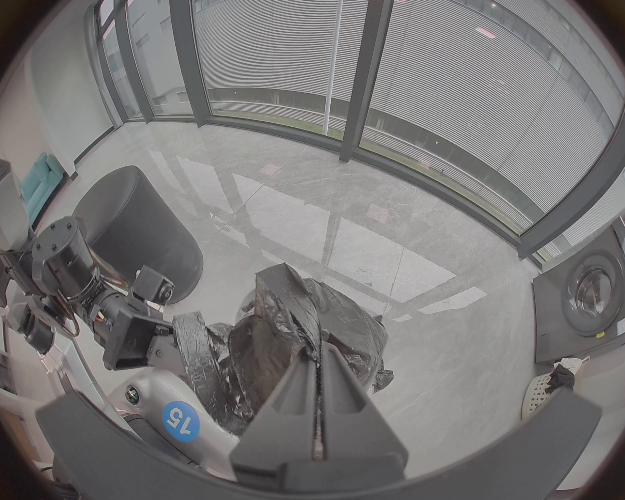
Tell me if the spot at pixel (272, 146) is beyond 500 mm from the camera. Reply YES or NO.
YES.
Tell me if the spot at pixel (211, 309) is beyond 300 mm from the camera. Reply YES or NO.
YES.
Tell me if the spot at pixel (226, 317) is beyond 1000 mm from the camera. Reply YES or NO.
NO.
Tell me if the spot at pixel (471, 294) is beyond 2000 mm from the camera. Reply YES or NO.
NO.
Tell me if the spot at pixel (422, 341) is beyond 300 mm from the camera. Reply YES or NO.
YES.
Tell me if the spot at pixel (458, 185) is beyond 400 mm from the camera. Reply YES or NO.
YES.
What's the range from the camera to the spot at pixel (394, 170)? Report lengths in mm.
1020
